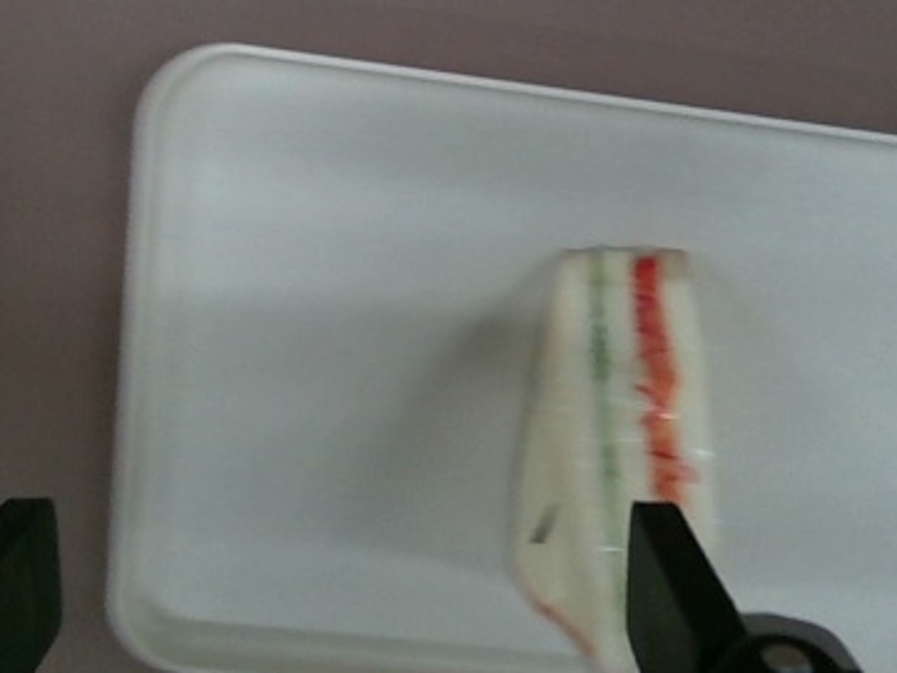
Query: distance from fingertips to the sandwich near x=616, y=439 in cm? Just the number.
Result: 18.8
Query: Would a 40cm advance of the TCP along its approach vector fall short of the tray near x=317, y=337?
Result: Nope
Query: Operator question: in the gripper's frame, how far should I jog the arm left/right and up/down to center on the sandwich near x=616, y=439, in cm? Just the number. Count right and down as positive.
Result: [8.0, 5.6]
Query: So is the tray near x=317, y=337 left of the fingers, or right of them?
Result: left
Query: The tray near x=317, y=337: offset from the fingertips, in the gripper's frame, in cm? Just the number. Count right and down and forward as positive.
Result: [-2.8, 3.6, 21.2]
